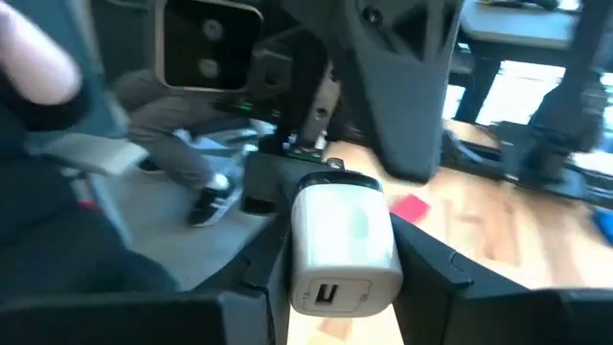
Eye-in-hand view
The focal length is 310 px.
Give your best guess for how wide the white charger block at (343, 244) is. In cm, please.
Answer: Around 3 cm, I'd say.
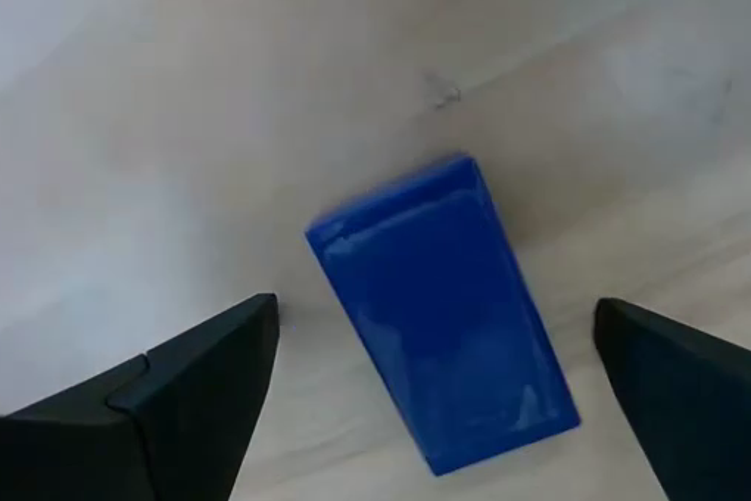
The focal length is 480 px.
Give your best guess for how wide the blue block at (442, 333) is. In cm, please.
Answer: Around 3 cm, I'd say.
